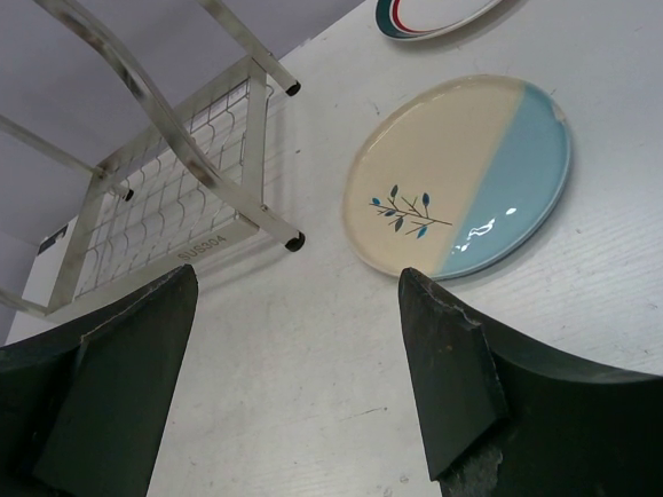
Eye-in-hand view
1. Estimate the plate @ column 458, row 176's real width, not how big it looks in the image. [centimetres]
20.6 centimetres.
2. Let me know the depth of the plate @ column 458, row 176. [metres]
0.391 metres.
